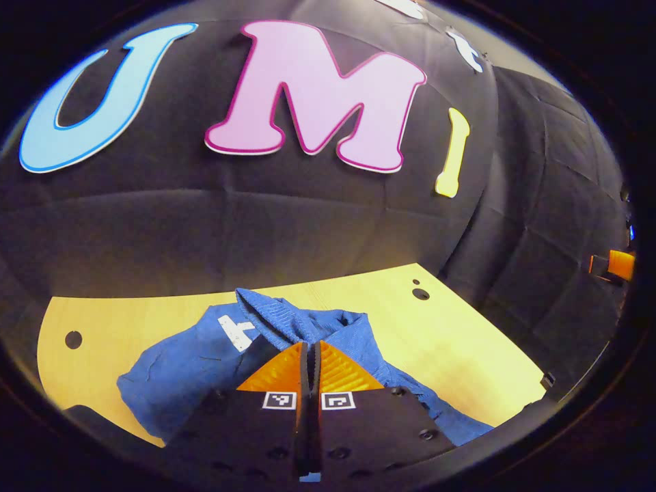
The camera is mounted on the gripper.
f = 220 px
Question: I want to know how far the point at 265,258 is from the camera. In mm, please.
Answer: 410

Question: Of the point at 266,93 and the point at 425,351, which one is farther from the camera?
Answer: point at 425,351

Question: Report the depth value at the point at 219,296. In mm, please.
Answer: 419

